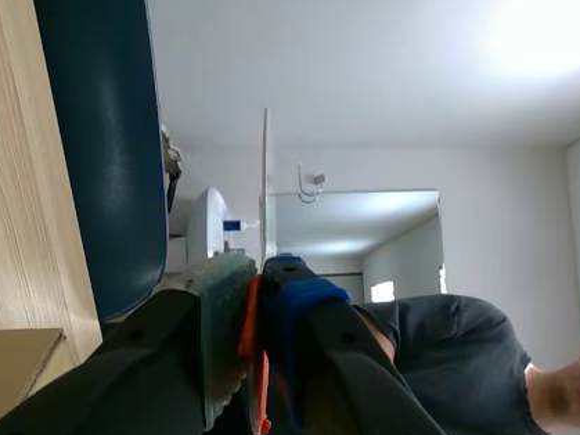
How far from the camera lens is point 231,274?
0.353 ft

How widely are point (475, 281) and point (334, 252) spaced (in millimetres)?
1013

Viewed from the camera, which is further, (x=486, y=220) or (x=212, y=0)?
(x=486, y=220)

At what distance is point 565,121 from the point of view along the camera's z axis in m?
2.526

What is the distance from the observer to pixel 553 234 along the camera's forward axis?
9.133ft

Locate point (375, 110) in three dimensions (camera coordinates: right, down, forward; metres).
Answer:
(0.372, -0.461, 2.376)

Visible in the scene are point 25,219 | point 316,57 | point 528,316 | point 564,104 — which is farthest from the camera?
point 528,316

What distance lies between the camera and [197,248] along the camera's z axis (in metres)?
2.398

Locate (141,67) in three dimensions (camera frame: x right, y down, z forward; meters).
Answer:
(-0.153, -0.155, 0.580)

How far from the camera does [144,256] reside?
2.064 ft

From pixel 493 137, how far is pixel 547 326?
1.004 meters

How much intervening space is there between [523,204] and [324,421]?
2.997 meters

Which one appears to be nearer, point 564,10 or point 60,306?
point 60,306

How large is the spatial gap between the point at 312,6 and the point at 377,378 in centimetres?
168.9

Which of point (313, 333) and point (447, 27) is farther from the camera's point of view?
point (447, 27)

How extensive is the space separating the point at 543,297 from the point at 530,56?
1339mm

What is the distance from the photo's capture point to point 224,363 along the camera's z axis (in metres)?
0.107

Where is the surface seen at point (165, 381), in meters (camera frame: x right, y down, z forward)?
(-0.019, 0.026, 0.083)

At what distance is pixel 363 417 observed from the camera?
6.6 cm

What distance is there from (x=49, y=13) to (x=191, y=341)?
49.8 cm

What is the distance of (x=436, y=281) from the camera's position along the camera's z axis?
2823 millimetres

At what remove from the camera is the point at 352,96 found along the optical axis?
2.230 meters

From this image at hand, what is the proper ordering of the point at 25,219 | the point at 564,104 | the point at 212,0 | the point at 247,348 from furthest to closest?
1. the point at 564,104
2. the point at 212,0
3. the point at 25,219
4. the point at 247,348
